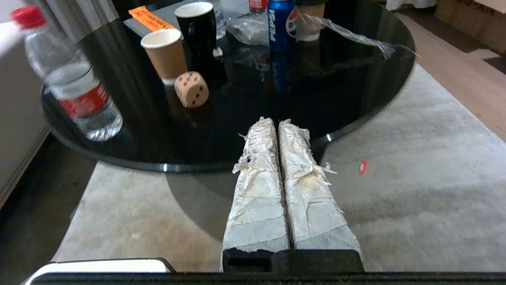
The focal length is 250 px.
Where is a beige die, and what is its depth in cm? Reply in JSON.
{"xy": [191, 89], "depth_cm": 45.8}
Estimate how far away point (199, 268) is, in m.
0.688
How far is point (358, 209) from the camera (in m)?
0.745
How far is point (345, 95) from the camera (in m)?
0.466
